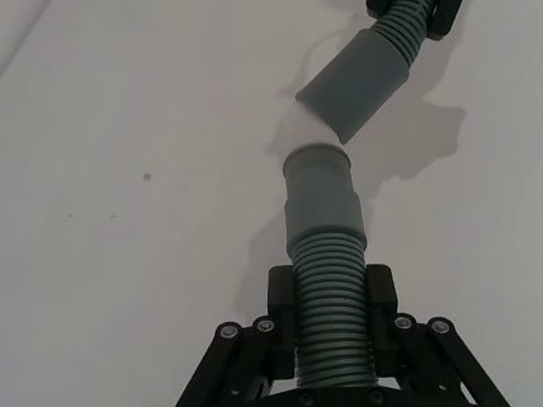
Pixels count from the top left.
From where the picture was taken, the point at (387, 216) is about 22.5 centimetres away.
Given the point at (456, 43) and the point at (506, 109), the farther one from the lens is the point at (456, 43).
Along the camera's viewing axis, the point at (335, 360) is 13.9 centimetres out.
